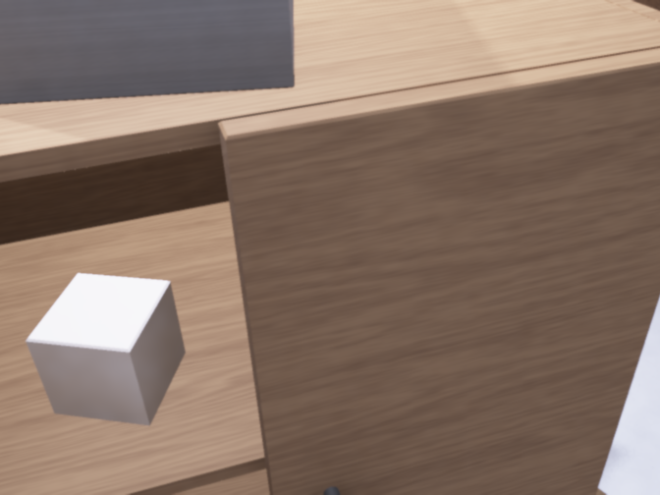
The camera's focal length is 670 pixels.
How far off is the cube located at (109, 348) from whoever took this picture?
317 millimetres.

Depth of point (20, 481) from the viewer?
321 millimetres.

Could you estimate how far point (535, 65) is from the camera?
255 millimetres.

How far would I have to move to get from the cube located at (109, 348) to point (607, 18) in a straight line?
273 millimetres.

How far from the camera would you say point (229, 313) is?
419 millimetres.

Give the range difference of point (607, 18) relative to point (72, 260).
-174 millimetres.

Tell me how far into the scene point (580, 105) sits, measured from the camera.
252 millimetres.

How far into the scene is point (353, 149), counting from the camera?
232 millimetres.

